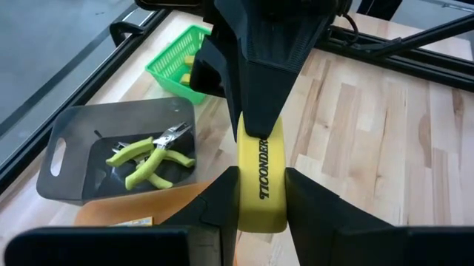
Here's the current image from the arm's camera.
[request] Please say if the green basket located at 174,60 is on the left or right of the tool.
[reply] Left
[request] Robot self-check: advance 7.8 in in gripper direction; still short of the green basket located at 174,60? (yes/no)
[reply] Yes
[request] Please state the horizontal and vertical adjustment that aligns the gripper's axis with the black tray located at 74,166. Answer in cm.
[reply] 25.7 cm to the left / 10.8 cm down
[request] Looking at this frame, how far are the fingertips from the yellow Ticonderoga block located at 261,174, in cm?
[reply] 1.3 cm
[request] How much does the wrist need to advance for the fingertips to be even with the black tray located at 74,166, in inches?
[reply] 8.7 in
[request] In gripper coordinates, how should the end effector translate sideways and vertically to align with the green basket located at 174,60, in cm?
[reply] 13.9 cm to the left / 3.6 cm up
